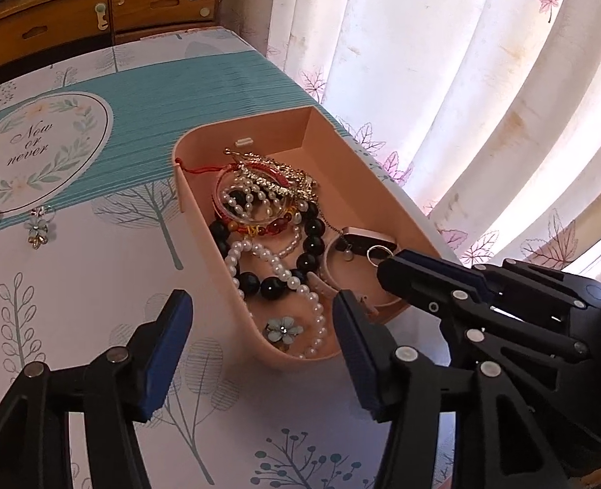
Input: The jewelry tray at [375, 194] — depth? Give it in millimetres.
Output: 219 millimetres
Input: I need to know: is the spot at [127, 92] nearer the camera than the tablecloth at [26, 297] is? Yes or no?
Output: no
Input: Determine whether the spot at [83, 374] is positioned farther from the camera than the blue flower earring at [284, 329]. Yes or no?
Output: no
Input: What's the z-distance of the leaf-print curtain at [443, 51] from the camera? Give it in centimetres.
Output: 30.8 centimetres
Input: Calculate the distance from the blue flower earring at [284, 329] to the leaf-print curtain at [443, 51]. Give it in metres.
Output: 0.387 metres
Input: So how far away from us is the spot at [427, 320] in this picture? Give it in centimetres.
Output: 21.2 centimetres
